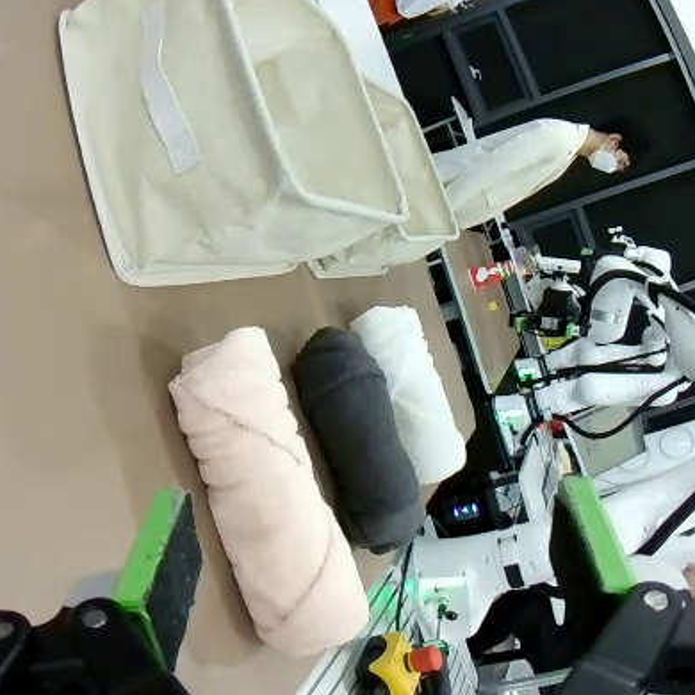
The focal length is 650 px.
The grey towel at 341,382 — how wide is it in reality?
6.7 cm
Which of these two is further from the camera: the grey towel at 341,382, the pale pink towel at 289,551?
The grey towel
How long is the grey towel at 341,382 please?
20.7 cm
